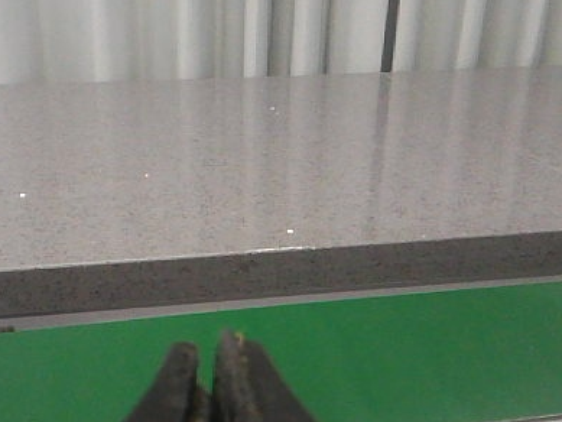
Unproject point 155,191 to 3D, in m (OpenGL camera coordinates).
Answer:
(-0.123, 0.019, -0.685)

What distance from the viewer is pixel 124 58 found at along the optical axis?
1144 mm

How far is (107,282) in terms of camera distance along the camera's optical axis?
545mm

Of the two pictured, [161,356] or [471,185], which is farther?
[471,185]

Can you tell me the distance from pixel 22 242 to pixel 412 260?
1.061 ft

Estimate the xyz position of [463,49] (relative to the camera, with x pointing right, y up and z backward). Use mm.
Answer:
(310, 276, -1267)

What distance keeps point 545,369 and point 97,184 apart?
17.26 inches

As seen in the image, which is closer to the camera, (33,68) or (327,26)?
(33,68)

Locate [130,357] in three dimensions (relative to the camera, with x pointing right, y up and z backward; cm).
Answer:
(-10.0, -9.8, -46.4)

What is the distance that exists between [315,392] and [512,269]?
0.866 ft

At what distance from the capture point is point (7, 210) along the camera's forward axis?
629 millimetres

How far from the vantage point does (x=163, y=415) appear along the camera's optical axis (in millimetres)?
91

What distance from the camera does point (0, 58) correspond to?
1.071 meters

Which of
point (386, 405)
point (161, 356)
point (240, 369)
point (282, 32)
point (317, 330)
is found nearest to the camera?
point (240, 369)

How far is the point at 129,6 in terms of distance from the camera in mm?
1123

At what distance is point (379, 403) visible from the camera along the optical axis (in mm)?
432

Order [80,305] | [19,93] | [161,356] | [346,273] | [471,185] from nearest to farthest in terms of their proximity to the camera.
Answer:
[161,356] → [80,305] → [346,273] → [471,185] → [19,93]

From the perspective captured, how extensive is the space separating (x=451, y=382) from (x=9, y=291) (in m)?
0.326

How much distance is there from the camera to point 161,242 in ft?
1.890

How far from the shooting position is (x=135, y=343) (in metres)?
0.480

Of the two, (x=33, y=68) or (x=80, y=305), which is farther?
(x=33, y=68)

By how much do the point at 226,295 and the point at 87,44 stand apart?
0.690m
